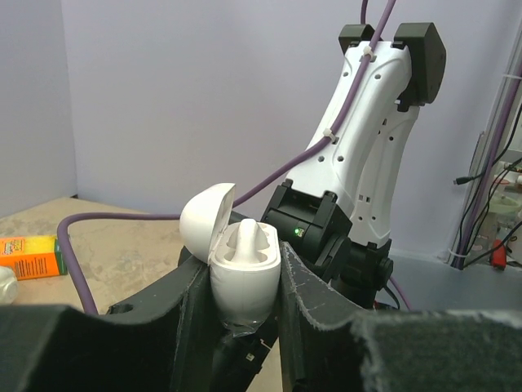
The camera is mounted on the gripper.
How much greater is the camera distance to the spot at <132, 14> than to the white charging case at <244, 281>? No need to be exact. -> Around 653 mm
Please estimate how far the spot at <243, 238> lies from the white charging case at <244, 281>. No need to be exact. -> Around 17 mm
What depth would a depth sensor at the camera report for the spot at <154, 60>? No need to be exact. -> Around 772 mm
